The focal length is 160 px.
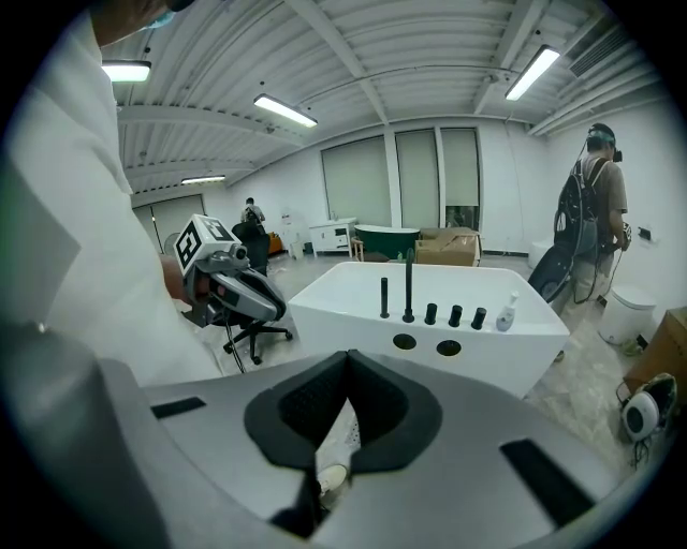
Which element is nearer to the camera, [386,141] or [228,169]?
[386,141]

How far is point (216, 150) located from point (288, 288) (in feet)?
11.045

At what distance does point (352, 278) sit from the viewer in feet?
3.722

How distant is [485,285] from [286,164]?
4623mm

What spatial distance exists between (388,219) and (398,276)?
104.20 inches

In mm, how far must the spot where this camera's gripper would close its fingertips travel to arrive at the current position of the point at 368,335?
693

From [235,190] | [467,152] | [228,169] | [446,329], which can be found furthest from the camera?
[235,190]

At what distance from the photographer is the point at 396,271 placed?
1146 mm

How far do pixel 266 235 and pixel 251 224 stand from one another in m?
0.188

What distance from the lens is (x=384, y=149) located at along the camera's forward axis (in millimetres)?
2832

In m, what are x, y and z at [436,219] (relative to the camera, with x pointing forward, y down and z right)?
(3.010, -1.114, 1.808)

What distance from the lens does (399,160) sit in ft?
9.292

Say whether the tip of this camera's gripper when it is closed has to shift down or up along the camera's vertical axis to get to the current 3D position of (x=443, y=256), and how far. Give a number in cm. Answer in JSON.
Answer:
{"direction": "up", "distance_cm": 25.7}

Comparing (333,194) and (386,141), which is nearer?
(386,141)

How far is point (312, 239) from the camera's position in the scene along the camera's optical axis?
361.0 centimetres

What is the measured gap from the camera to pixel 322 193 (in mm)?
3539

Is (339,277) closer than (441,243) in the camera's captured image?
Yes

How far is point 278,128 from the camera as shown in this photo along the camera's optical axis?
2.338 meters

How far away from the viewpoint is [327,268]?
9.935ft

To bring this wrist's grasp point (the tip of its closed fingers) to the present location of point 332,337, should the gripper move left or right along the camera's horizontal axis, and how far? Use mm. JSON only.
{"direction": "left", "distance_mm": 81}

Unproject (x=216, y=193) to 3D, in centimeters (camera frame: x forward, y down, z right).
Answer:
(390.2, -246.6, -405.1)

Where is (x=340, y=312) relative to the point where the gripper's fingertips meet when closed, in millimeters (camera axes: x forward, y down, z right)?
(672, 138, -28)

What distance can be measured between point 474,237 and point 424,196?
171.5 centimetres

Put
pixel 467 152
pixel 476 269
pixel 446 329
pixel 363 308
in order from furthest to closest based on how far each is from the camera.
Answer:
1. pixel 467 152
2. pixel 476 269
3. pixel 363 308
4. pixel 446 329

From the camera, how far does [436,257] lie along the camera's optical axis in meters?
1.854

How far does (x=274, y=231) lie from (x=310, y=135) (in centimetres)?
269.5

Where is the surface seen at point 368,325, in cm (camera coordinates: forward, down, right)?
(72.4, 23.9, 9.5)
